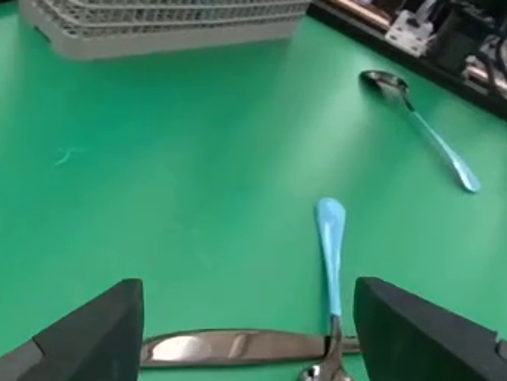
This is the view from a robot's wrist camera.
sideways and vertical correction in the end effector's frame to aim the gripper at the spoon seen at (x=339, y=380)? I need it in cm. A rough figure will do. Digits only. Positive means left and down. -5, 9
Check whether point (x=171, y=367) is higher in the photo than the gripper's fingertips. no
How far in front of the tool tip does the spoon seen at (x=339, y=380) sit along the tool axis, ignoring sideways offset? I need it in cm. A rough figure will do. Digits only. 9
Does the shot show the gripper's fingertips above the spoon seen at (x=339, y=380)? yes
